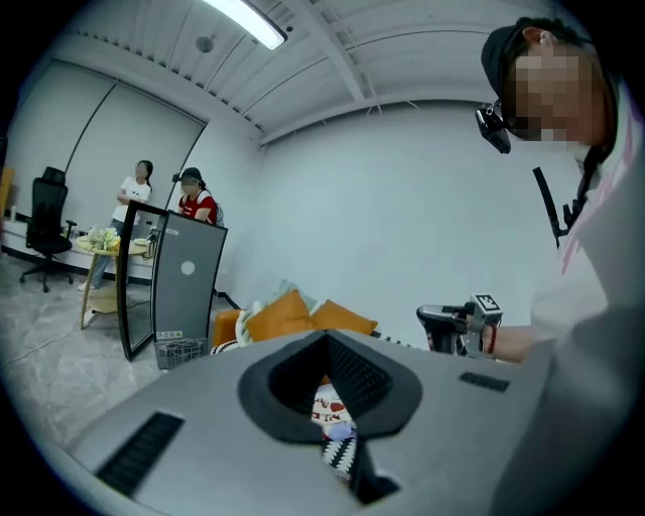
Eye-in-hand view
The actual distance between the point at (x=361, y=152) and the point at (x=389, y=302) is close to 1.226m.
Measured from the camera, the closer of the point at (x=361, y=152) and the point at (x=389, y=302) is the point at (x=389, y=302).
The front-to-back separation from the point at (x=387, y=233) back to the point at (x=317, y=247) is 0.277m.
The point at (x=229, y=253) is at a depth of 2.066m.
